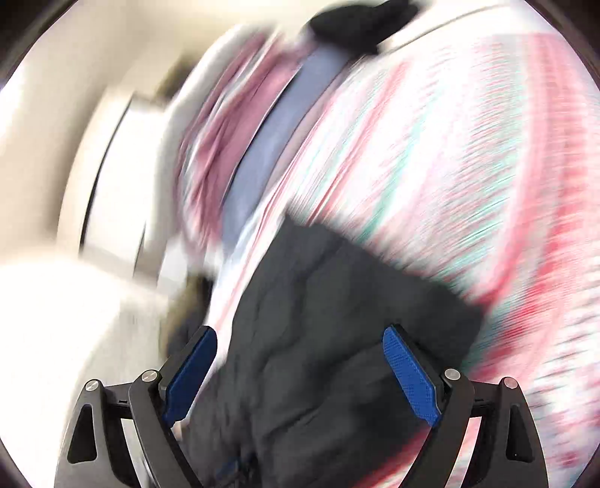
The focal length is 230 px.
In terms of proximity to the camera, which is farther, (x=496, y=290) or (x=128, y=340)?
(x=128, y=340)

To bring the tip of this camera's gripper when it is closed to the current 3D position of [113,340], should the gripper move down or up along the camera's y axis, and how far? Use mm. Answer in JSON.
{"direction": "down", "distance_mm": 504}

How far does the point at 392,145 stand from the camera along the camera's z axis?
251mm

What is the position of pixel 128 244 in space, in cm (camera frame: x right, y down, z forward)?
(-180.8, -16.5, 195.9)

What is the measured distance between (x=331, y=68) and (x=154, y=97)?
7.093ft

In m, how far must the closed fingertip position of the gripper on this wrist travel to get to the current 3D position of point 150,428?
0.098

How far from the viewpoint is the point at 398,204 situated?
21.2 cm

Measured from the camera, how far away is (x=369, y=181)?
0.273 metres

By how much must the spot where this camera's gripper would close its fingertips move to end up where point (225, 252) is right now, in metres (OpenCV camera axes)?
(-0.250, -0.060, 0.625)

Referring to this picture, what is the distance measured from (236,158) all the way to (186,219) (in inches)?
9.97

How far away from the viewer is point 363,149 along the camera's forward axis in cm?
31.3

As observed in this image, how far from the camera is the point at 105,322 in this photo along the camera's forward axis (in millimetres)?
1194

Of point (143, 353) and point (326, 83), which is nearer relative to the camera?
point (326, 83)

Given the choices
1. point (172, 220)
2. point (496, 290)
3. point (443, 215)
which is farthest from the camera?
point (172, 220)

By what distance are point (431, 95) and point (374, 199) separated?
171 mm

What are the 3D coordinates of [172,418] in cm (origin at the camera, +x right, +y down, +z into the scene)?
(-4.0, 5.1, 5.3)

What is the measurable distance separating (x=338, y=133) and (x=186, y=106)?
0.483 metres

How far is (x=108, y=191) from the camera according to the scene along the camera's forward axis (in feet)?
5.613

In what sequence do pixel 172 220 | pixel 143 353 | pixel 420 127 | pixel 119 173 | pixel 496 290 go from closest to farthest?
pixel 496 290, pixel 420 127, pixel 172 220, pixel 143 353, pixel 119 173

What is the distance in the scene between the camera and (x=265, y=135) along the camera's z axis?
60.8 centimetres

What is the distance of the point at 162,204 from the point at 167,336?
2.281 ft

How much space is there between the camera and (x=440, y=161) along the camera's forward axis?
0.174 m

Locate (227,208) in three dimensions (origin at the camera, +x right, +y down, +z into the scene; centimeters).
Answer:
(-23.2, -16.4, 70.8)

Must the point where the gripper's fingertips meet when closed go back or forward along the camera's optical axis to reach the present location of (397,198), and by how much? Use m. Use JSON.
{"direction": "forward", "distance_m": 0.086}

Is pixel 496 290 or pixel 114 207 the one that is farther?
pixel 114 207

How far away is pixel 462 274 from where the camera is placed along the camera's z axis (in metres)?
0.126

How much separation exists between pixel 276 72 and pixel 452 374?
752 millimetres
